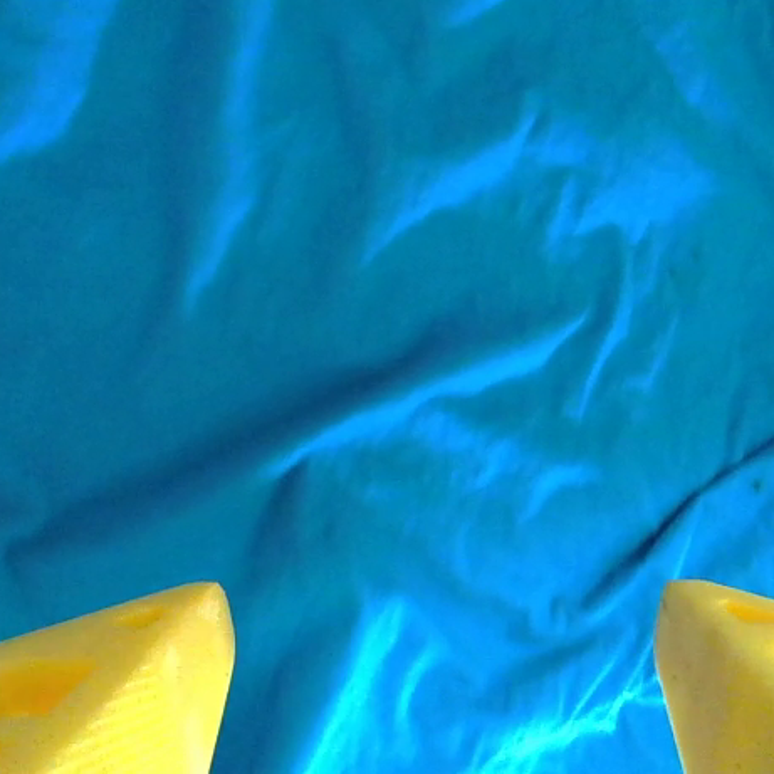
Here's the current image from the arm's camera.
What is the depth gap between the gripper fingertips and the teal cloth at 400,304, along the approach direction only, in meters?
0.138 m

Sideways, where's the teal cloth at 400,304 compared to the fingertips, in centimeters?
1.3 cm to the left

